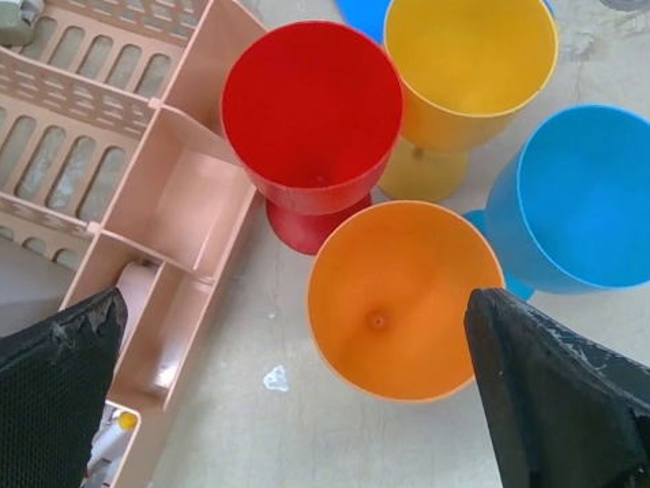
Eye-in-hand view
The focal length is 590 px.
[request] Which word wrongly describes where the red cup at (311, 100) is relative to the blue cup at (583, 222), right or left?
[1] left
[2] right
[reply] 2
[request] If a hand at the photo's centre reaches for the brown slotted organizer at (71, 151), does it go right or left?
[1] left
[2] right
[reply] 1
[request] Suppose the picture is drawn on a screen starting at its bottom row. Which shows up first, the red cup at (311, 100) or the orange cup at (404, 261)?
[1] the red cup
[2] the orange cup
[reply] 2
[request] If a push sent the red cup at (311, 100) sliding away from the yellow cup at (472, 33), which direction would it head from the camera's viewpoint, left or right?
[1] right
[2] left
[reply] 2
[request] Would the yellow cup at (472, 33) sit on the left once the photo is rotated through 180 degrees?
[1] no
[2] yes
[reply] 2
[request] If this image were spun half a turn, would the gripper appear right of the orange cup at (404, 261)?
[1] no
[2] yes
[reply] 2
